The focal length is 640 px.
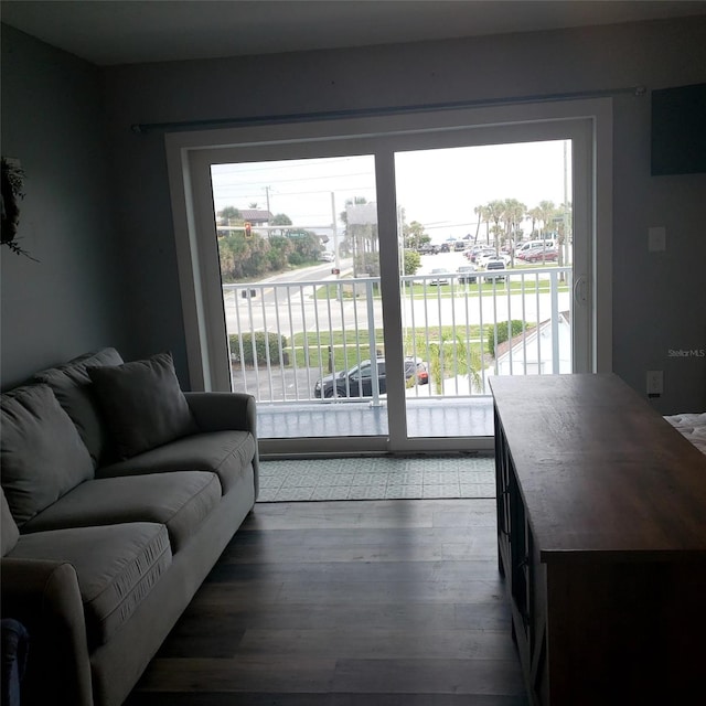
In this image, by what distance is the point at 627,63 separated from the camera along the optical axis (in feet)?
11.2

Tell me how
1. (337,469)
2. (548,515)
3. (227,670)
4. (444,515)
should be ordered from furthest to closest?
(337,469) > (444,515) > (227,670) > (548,515)

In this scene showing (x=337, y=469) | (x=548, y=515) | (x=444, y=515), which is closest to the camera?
(x=548, y=515)

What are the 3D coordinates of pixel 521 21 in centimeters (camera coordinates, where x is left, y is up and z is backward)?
(-86, 170, -329)

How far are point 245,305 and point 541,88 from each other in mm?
2268

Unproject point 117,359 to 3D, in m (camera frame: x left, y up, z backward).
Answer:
(1.19, -0.03, -3.25)

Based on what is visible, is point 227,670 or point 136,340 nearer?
point 227,670

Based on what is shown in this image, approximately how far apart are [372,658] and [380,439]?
6.57ft

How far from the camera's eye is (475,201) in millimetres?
3764

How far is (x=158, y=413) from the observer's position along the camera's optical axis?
9.61 ft

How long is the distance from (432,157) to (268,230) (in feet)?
3.56

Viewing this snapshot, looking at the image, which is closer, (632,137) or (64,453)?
(64,453)

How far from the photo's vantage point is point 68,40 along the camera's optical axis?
3.24 meters

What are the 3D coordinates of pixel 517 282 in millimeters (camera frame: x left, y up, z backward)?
(-1152, 489, -4480)

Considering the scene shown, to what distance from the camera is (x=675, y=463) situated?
5.06 ft

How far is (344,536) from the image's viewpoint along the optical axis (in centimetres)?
294

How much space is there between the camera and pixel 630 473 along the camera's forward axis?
4.92ft

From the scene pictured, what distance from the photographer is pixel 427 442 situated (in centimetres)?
399

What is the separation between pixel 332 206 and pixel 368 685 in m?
2.71

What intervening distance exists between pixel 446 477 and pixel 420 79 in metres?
2.20

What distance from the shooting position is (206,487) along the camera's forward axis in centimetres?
250

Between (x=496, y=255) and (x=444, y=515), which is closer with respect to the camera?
(x=444, y=515)

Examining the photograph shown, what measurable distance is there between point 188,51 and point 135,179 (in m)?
0.81
